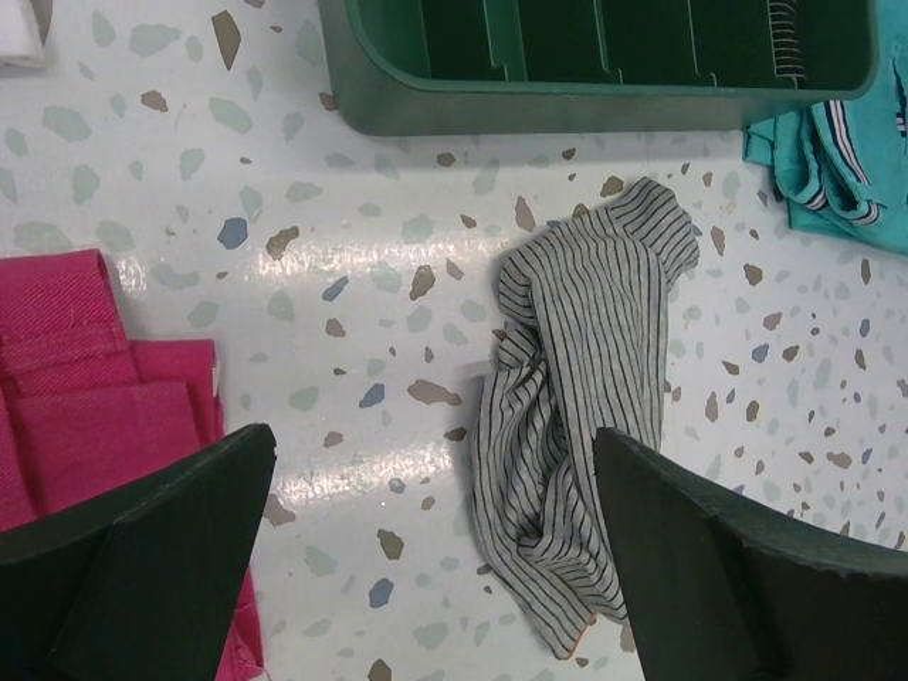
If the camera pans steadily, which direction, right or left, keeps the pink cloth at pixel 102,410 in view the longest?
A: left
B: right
A
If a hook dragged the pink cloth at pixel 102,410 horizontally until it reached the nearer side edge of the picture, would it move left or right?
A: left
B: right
A
